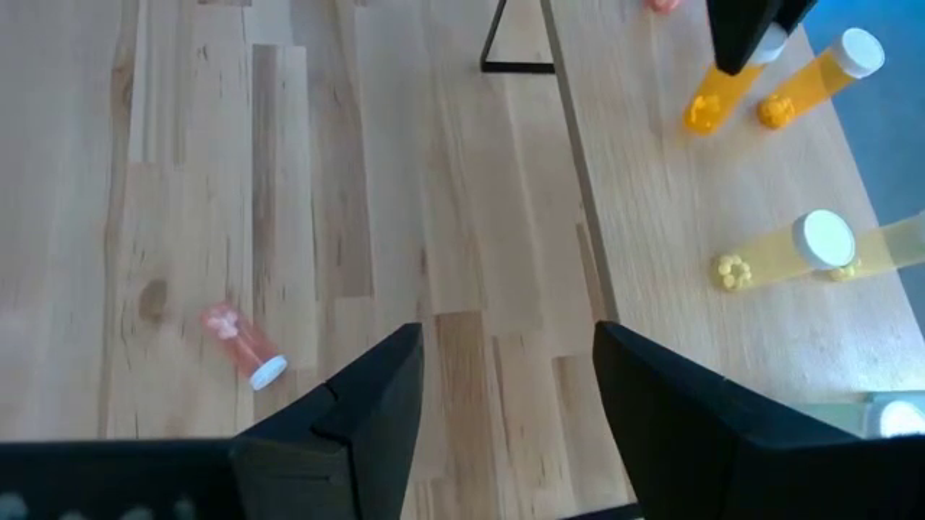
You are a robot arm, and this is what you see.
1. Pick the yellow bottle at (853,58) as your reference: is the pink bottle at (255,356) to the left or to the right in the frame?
left
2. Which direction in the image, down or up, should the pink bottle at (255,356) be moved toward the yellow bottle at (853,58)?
up
